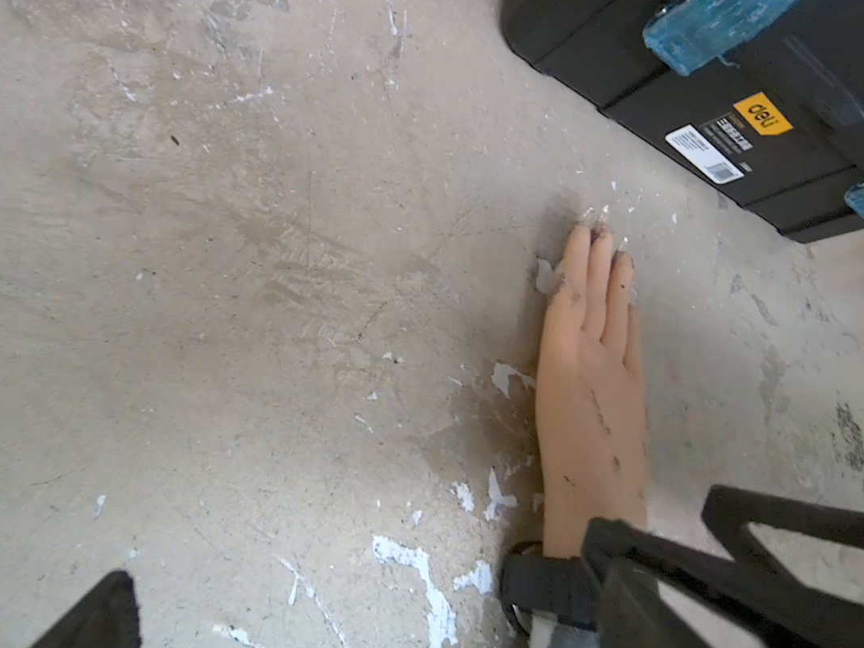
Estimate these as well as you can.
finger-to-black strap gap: 17.0 cm.
